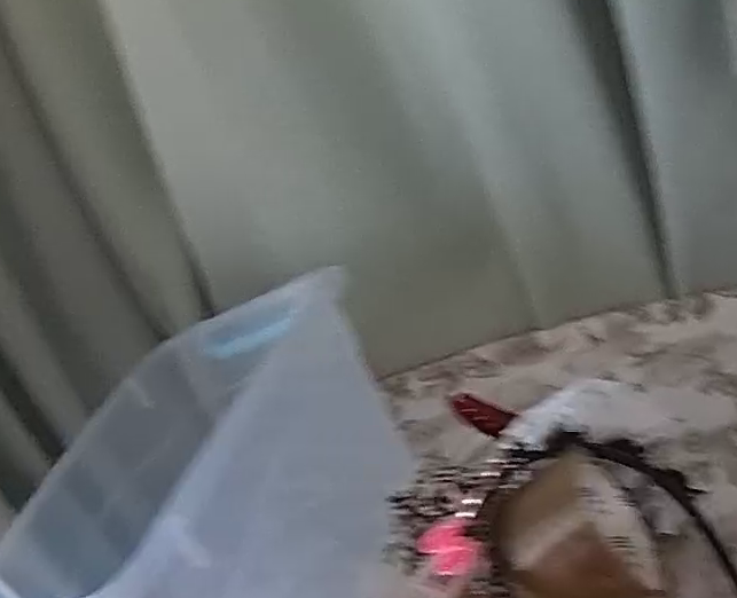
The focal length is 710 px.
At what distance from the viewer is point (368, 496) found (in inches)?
18.15

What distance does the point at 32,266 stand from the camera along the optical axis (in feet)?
1.944

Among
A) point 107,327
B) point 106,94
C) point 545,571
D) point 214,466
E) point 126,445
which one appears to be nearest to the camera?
point 545,571

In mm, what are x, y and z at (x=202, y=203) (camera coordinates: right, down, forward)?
(-138, -83, 567)

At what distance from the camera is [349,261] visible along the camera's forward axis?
22.66 inches

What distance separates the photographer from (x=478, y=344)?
0.604 meters

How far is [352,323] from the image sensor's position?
0.611 m

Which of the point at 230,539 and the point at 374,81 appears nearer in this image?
the point at 230,539

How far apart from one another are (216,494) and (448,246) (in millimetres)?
313

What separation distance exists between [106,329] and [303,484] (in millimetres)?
336

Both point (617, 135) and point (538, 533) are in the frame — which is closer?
point (538, 533)

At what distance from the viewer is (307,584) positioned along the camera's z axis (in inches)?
14.74

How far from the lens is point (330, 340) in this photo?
0.447 m

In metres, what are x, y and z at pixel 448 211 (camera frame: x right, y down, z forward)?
(0.060, -0.069, 0.548)

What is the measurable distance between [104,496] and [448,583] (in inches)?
10.96

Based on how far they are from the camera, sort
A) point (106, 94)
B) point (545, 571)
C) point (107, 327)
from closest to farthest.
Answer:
1. point (545, 571)
2. point (106, 94)
3. point (107, 327)

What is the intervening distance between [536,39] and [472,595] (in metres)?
0.346

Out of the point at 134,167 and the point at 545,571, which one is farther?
the point at 134,167

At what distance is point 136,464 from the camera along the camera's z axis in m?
0.513

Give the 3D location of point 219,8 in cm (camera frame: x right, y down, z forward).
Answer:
(-11.9, -21.5, 47.9)

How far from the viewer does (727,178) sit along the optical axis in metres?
0.465

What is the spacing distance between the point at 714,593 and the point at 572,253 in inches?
11.78

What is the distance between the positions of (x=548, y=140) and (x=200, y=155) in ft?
0.856
